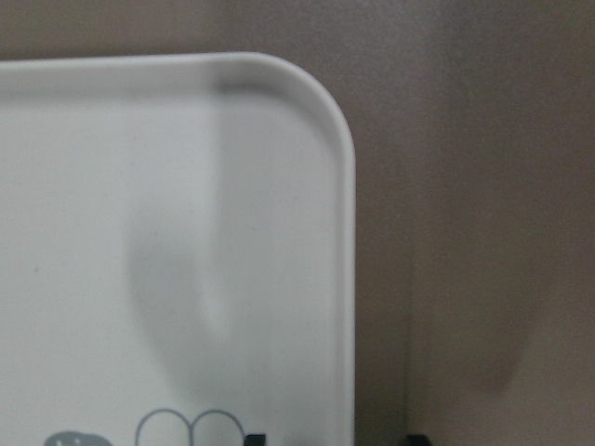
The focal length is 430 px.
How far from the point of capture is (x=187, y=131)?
0.146 m

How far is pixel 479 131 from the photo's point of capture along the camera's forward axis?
0.138m

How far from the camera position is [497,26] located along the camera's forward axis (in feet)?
0.439

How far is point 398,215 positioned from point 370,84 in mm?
44

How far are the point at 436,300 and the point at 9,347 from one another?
0.157 meters

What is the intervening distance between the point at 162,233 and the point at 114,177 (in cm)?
2.6

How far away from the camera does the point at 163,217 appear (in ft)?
0.493

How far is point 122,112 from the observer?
0.148 metres

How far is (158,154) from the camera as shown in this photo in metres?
0.148

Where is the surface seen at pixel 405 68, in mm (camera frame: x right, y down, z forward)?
(34, -49, 138)

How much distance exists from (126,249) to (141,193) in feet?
0.068

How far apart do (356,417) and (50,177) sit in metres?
0.139

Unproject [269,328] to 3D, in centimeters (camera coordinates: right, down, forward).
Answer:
(-1.0, 3.8, 15.1)

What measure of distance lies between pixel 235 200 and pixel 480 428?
11.7cm

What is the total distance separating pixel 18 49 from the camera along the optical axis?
5.89 inches

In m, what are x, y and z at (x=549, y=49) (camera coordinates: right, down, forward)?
(0.078, -0.053, 0.133)

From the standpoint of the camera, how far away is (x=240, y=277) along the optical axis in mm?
150

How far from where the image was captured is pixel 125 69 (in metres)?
0.143
